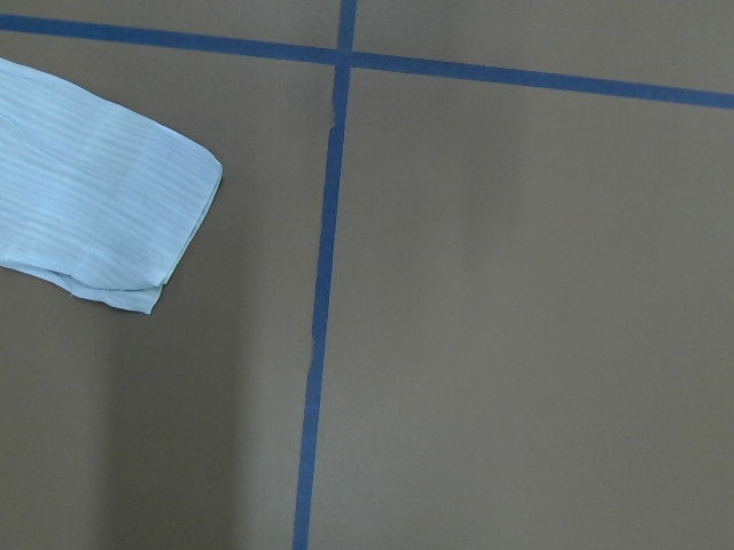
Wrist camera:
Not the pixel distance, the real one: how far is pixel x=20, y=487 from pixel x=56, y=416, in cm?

Around 5.2 cm.

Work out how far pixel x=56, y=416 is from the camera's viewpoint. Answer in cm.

Around 33.6 cm.

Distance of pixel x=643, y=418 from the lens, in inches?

Around 14.1 in.

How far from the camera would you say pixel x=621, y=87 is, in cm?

Around 34.8 cm.

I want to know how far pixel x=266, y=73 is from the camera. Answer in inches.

Around 13.2 in.

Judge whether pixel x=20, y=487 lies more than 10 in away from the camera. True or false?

True.

